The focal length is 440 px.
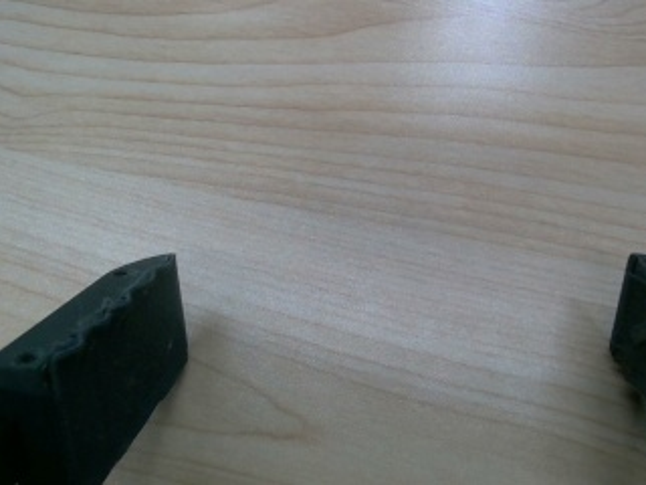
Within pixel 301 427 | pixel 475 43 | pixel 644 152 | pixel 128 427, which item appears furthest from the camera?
pixel 475 43

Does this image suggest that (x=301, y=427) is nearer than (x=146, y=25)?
Yes

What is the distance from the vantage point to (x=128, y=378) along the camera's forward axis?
0.064 metres

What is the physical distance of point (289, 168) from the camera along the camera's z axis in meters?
0.117

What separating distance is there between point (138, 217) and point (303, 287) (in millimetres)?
47

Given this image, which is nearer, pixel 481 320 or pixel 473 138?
pixel 481 320

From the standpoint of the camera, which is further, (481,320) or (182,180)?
(182,180)

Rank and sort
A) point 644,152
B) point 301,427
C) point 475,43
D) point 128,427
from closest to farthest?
point 128,427 → point 301,427 → point 644,152 → point 475,43

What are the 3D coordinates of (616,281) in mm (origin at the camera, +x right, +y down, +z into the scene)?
(67, 9, 95)

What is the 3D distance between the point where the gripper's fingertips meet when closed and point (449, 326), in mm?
23

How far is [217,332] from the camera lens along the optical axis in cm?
9.9

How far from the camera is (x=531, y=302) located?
0.095 metres

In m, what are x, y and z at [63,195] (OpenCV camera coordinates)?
(-0.067, -0.012, 0.119)

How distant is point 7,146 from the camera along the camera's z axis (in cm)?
12.9

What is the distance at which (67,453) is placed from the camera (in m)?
0.054

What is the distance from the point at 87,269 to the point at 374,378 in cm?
7.2

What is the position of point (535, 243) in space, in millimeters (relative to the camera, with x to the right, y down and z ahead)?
(51, 0, 101)

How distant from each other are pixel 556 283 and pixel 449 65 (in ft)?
0.239

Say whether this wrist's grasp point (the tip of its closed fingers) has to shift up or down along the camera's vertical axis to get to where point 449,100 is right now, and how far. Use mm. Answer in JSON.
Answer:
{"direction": "up", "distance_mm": 47}

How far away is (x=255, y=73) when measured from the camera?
13.4 cm

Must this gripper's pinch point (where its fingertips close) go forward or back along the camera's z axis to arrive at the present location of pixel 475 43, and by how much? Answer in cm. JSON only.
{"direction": "forward", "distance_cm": 2.1}

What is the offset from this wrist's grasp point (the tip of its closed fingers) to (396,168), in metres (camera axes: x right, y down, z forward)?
(0.001, -0.026, 0.003)

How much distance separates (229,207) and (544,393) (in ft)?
0.275

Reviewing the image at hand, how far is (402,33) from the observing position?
5.40 inches

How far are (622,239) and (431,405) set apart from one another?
61 mm

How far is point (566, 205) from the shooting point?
105 mm

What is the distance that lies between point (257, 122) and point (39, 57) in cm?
7.8
